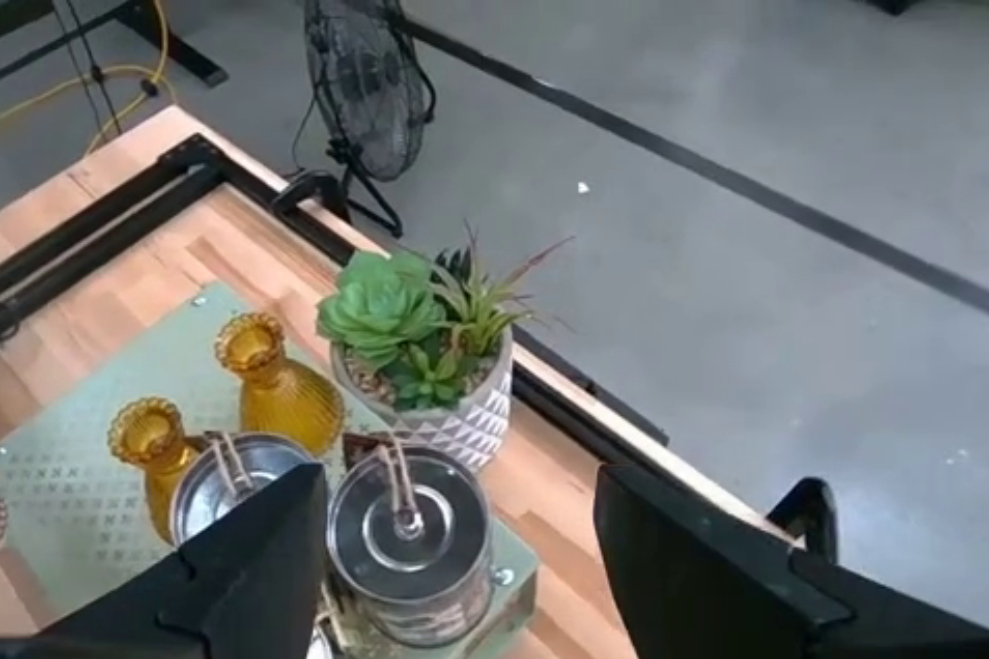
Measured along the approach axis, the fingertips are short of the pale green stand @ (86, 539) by 26 centimetres.
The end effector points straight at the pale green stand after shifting 21 centimetres to the left and 19 centimetres down.
